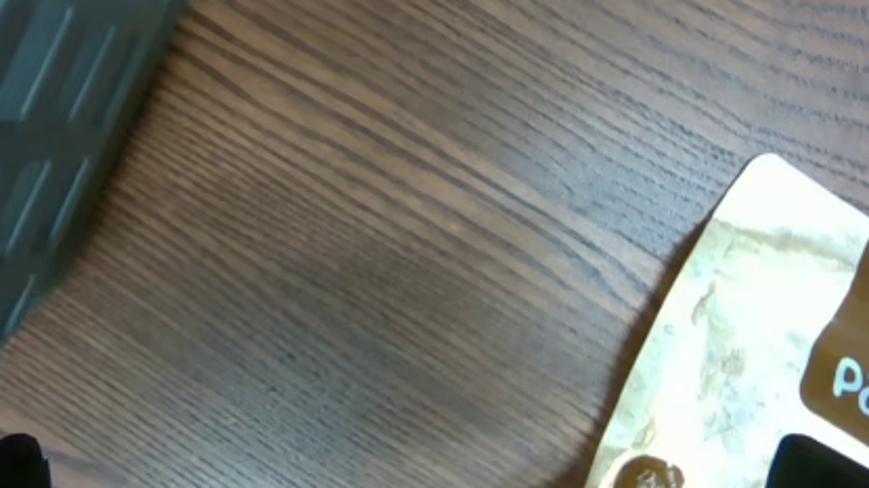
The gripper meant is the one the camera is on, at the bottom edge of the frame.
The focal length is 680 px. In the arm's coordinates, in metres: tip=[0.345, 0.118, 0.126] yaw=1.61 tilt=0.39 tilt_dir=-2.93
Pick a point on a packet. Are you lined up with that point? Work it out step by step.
Packet: at (823, 338)
Spot straight below the gripper: (419, 309)
Offset right in the image ≈ 0.122 m
Offset up in the image ≈ -0.003 m
Image right, in the arm's axes = (cos(yaw), sin(yaw)) = (cos(1.61), sin(1.61)) = (-0.039, 0.999)
Image up, in the arm's axes = (-sin(yaw), cos(yaw)) = (-0.999, -0.039)
Move = offset right · image right + offset up · image up = 0.122 · (-0.039, 0.999) + (-0.003) · (-0.999, -0.039) = (-0.002, 0.122) m
New position = tip + move = (0.345, 0.118) + (-0.002, 0.122) = (0.343, 0.240) m
Length of the move = √((-0.002)² + 0.122²) = 0.122 m
Lined up (within 0.02 m)? 0.122 ≥ 0.02, so no
